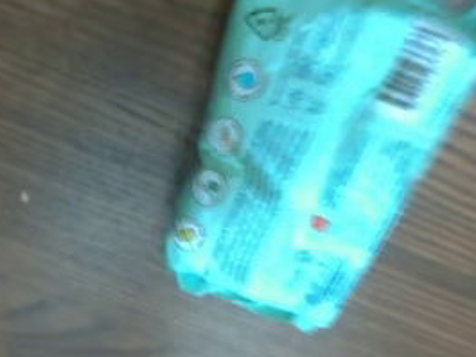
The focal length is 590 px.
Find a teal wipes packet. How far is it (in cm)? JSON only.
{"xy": [356, 65], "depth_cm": 17.2}
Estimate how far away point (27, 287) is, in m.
0.271
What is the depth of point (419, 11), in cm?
16.7
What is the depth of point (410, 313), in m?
0.243
